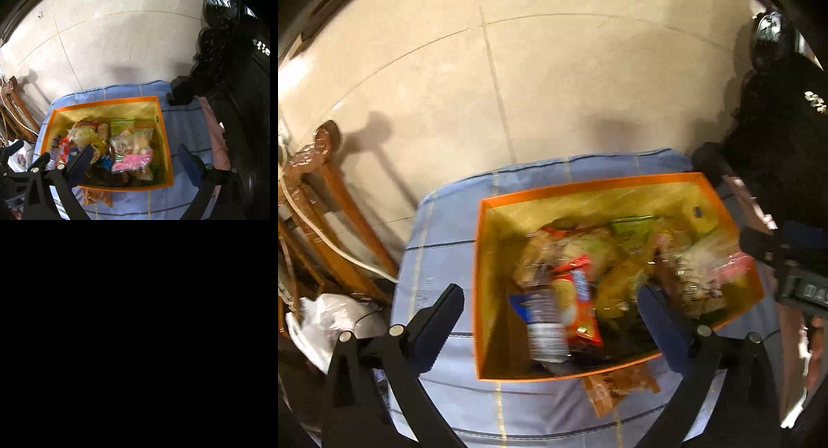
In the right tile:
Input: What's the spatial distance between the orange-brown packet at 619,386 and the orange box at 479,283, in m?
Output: roughly 0.204 m
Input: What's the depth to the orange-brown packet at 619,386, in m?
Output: About 0.191 m from the camera.
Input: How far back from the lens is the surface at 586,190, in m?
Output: The camera is 0.269 m from the surface at 586,190.
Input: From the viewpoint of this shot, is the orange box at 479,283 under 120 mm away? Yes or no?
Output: no
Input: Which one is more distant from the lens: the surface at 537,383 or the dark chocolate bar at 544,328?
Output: I think the surface at 537,383.
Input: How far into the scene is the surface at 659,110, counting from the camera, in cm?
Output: Approximately 32.1 cm.
